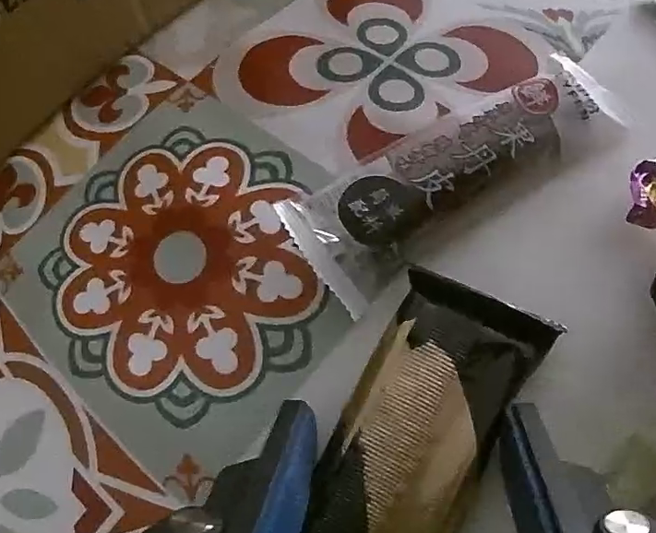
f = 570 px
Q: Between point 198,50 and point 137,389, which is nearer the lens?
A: Point 137,389.
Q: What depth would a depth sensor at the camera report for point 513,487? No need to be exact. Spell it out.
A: Ten centimetres.
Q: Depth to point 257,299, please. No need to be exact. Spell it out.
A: Fourteen centimetres.
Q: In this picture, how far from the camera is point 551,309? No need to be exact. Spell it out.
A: Thirteen centimetres.
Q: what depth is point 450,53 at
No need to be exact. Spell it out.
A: Seventeen centimetres.
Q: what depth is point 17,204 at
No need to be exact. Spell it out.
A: Sixteen centimetres.
